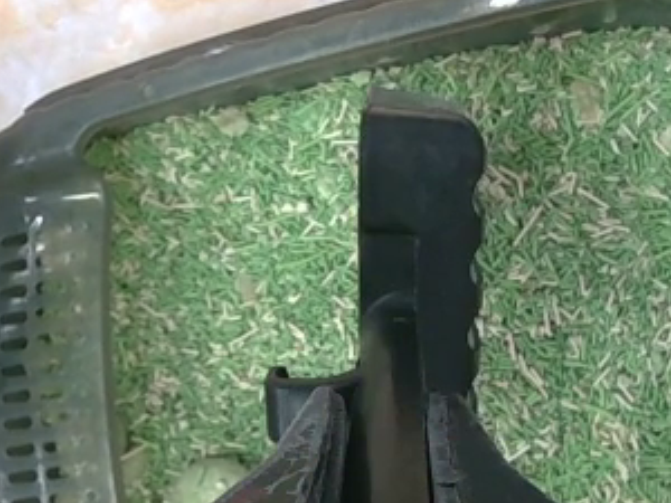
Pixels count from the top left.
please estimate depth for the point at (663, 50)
29.5 centimetres

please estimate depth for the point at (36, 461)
33.7 centimetres

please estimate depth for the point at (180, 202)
37.2 centimetres

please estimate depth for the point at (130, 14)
42.9 centimetres

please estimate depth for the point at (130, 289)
37.8 centimetres

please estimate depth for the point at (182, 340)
37.0 centimetres

